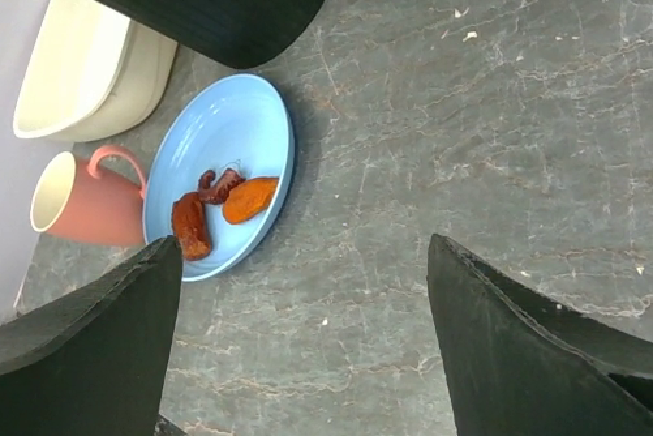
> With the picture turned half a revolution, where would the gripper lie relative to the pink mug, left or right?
left
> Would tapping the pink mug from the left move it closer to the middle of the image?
yes
